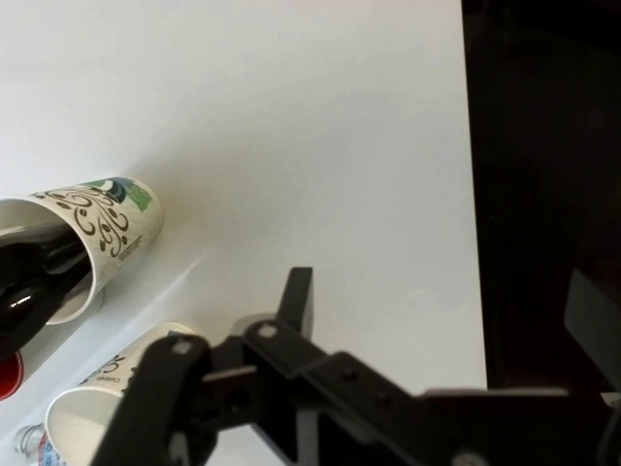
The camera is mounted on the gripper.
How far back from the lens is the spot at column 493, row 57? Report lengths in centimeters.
108.2 cm.
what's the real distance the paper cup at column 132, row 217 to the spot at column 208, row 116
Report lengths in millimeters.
Approximately 95 mm.
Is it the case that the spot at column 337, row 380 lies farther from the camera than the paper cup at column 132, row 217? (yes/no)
no
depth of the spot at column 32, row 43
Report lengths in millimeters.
I'd estimate 384 mm.
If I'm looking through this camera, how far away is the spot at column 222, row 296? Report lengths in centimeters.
Looks like 42.2 cm.
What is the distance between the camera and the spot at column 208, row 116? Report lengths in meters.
Estimated at 0.373 m.
